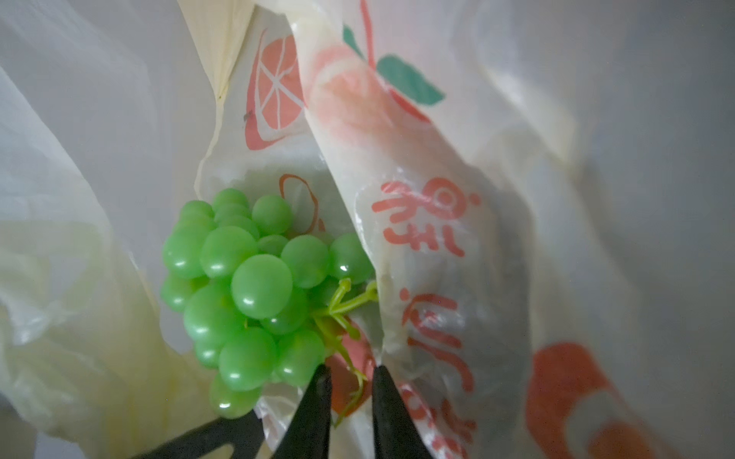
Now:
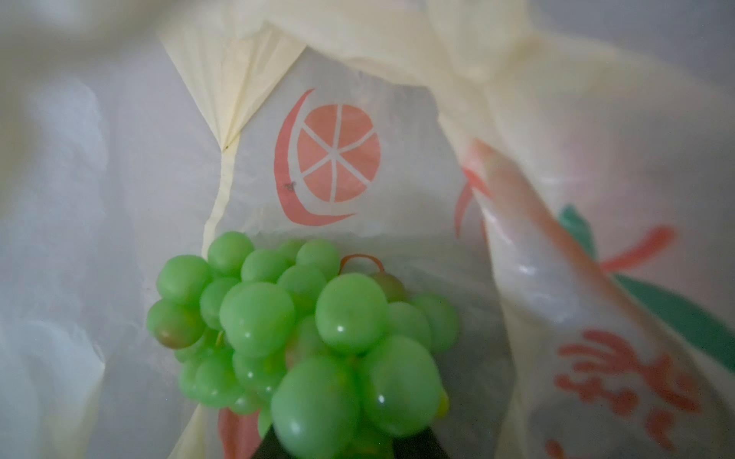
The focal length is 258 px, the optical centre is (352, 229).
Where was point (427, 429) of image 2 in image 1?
on the gripper
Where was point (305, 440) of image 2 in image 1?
moved
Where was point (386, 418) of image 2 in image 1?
moved
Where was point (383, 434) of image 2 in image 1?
moved
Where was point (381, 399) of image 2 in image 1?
moved
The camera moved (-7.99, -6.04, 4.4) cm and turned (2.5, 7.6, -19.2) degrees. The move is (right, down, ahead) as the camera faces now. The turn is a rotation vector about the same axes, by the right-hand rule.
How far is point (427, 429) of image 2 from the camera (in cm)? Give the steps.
In image 1: it moves with the camera, so can't triangulate
Depth by eye: about 6.3 cm
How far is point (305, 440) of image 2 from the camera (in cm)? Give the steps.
In image 1: it moved, so can't triangulate
Depth by eye: about 5.7 cm
